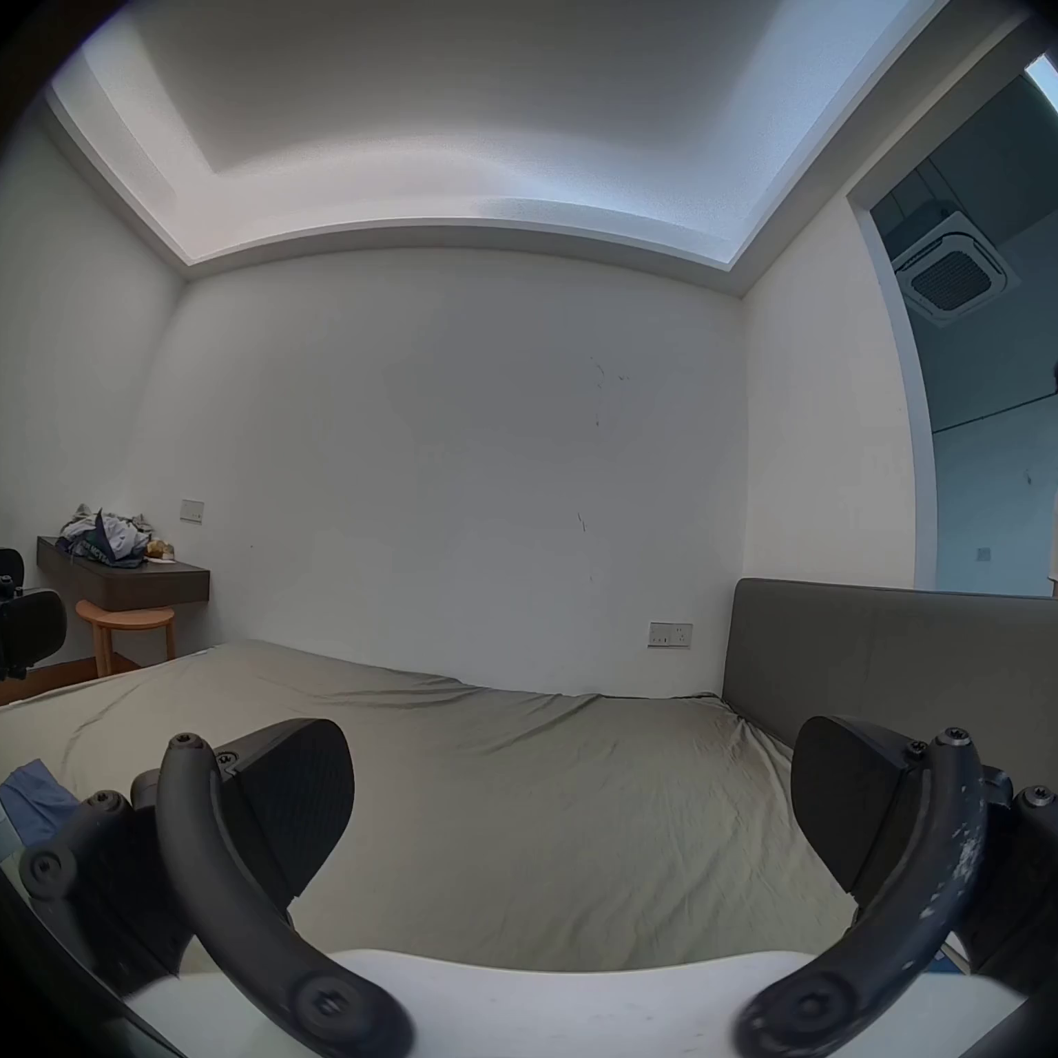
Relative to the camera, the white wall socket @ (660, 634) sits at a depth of 1.472 metres.
